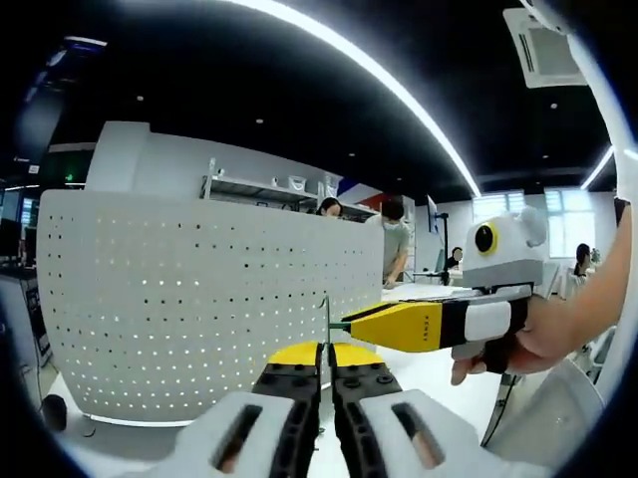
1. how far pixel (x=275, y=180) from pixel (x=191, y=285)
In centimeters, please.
244.5 cm.
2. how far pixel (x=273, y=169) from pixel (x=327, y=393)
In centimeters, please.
316.3 cm.
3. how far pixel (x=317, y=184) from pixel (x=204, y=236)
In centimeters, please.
328.8 cm.
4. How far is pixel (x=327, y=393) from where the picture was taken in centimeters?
36.6 cm.
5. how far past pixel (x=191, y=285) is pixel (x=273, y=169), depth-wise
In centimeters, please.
282.6 cm.
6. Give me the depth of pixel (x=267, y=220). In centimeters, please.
32.2 cm.
